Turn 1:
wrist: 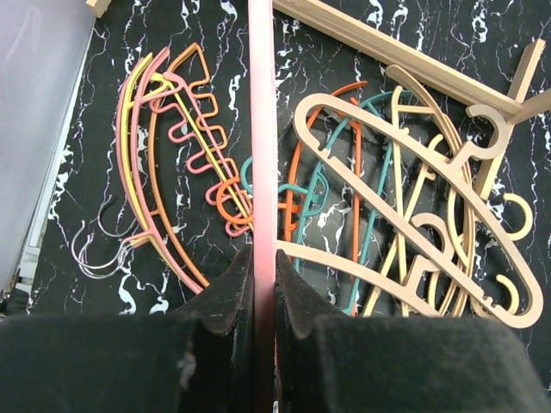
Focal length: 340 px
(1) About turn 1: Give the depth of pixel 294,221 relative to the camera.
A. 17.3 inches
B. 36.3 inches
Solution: A
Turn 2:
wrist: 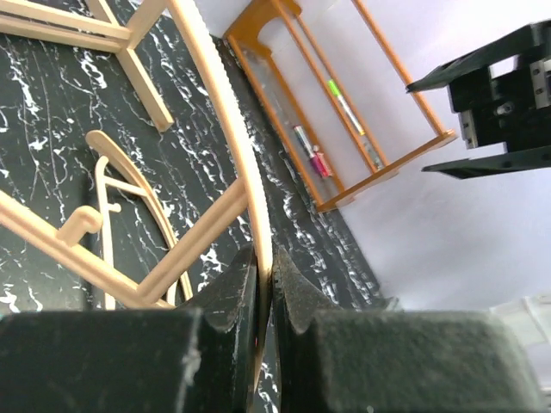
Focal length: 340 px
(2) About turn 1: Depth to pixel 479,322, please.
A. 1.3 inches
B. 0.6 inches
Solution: A
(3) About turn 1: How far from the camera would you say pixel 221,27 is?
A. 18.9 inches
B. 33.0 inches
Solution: A
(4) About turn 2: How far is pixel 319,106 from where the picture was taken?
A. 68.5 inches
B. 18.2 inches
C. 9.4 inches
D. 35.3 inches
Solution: D
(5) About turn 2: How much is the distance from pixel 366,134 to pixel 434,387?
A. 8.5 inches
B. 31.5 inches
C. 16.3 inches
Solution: B
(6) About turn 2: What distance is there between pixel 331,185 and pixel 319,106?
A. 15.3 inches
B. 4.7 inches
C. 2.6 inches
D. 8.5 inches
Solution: D
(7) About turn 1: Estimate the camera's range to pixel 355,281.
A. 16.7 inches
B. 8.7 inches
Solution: A
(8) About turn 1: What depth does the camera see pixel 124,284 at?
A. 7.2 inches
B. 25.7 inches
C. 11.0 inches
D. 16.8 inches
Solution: D
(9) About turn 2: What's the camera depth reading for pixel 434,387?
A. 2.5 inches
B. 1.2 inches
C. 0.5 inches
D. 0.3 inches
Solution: B
